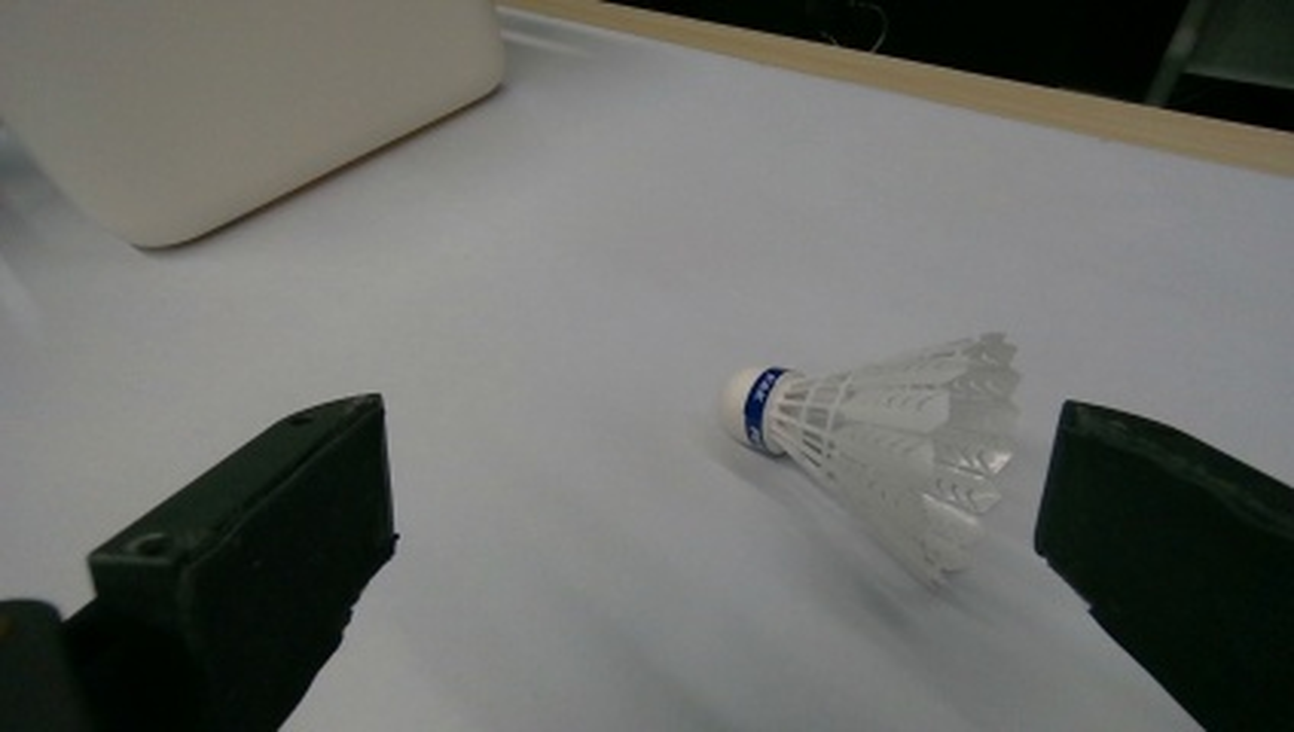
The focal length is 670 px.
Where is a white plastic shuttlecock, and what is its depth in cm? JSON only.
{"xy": [892, 428], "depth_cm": 15.4}
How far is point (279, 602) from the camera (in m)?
0.066
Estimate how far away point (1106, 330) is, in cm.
23.3
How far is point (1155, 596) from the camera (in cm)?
7.2
